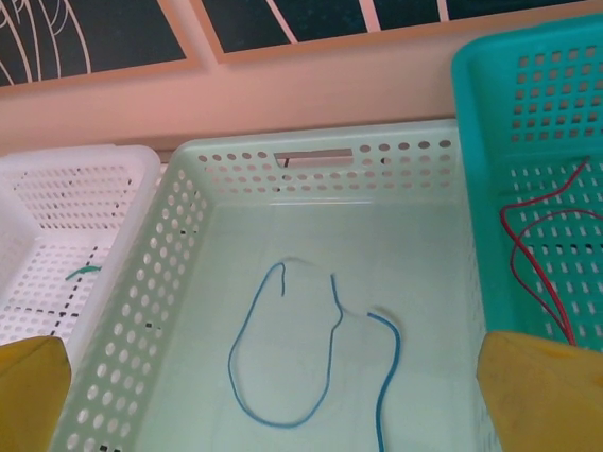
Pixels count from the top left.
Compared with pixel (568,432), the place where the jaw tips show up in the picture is higher.
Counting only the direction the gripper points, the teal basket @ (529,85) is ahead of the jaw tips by 10.3 inches.
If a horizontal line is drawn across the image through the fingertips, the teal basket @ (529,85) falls above it.
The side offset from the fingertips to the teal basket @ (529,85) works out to 8.0 inches to the right.
